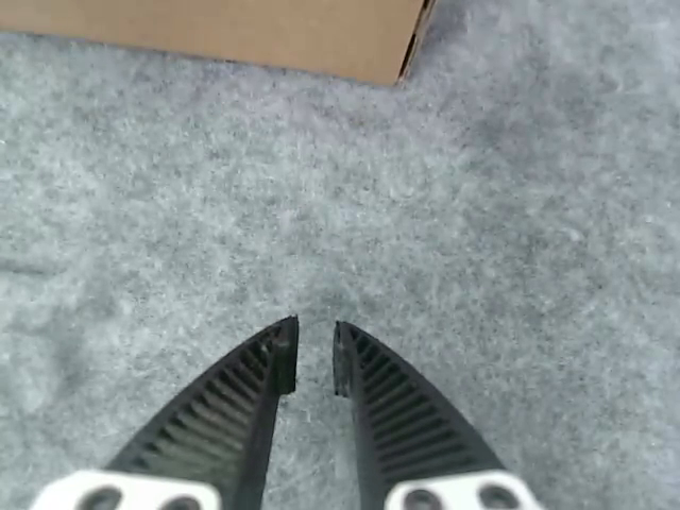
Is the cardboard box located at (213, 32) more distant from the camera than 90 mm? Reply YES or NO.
YES
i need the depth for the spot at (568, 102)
approximately 157 mm
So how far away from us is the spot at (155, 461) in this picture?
approximately 80 mm
